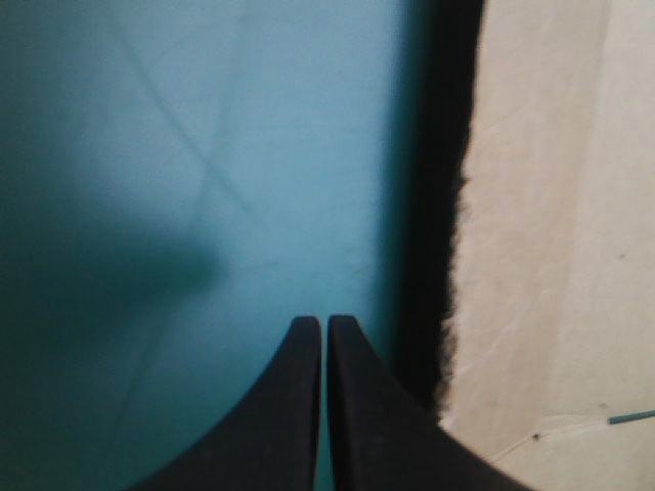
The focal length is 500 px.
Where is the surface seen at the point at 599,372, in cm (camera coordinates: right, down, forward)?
(14.3, 7.9, 26.6)

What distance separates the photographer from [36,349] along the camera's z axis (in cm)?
13.7

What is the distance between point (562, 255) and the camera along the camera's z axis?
9.19 inches

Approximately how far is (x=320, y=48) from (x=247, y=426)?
121 mm

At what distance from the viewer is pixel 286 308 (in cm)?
17.0

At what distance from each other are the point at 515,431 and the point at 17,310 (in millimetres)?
216

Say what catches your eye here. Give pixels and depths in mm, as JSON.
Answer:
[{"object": "box", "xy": [553, 204], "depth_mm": 224}]

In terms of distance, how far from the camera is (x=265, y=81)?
0.153m

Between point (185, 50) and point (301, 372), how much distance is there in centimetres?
9.7

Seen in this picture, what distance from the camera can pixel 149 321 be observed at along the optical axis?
0.491ft

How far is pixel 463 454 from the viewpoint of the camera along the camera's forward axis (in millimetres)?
66

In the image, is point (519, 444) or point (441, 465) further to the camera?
point (519, 444)

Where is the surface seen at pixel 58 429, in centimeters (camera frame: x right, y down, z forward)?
(-7.4, 5.8, 14.3)

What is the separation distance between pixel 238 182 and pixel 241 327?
0.155 feet

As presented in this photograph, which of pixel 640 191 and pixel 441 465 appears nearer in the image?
pixel 441 465

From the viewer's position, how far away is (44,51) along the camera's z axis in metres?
0.126

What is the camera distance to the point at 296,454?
0.215ft

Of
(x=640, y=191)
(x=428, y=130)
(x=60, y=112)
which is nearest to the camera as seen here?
(x=60, y=112)
